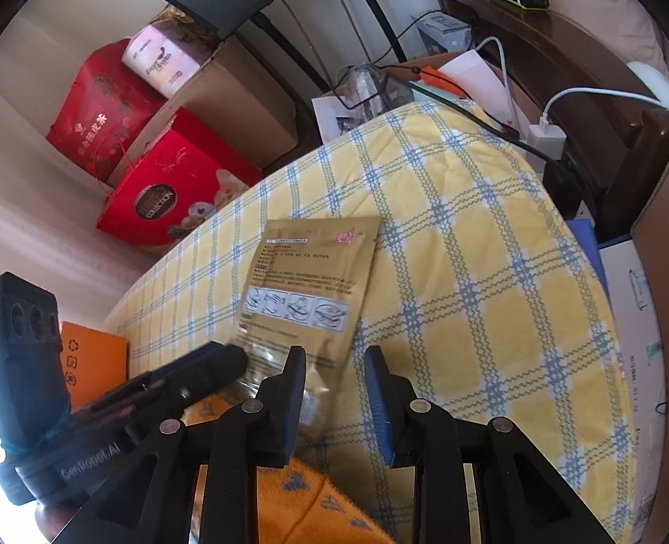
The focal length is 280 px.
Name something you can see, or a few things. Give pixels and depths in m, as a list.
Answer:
- pouch (313, 272): 0.158 m
- cloth (474, 277): 0.114 m
- white charger (546, 136): 0.232 m

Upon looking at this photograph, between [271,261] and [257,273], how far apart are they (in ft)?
0.044

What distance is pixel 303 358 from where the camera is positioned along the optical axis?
0.118 meters

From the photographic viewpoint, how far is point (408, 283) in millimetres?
130

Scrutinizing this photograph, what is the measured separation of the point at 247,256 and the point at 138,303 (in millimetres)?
205

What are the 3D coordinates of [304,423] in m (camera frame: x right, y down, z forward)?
(-0.015, 0.079, 0.128)

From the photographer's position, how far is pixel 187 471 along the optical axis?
53 mm

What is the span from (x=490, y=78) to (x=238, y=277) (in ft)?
1.714

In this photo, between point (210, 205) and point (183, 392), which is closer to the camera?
point (183, 392)

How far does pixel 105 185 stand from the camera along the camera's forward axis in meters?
0.441

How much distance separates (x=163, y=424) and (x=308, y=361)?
8.6 cm

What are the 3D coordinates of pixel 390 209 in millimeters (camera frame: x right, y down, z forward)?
(31, -35, 151)

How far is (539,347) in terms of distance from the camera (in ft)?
0.290

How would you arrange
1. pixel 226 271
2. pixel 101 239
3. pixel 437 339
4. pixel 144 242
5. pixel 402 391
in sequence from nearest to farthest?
pixel 402 391 < pixel 437 339 < pixel 226 271 < pixel 101 239 < pixel 144 242

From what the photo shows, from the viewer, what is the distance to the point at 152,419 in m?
0.080

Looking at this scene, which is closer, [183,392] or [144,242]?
[183,392]

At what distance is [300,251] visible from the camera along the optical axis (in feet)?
0.553

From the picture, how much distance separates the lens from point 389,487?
96 mm
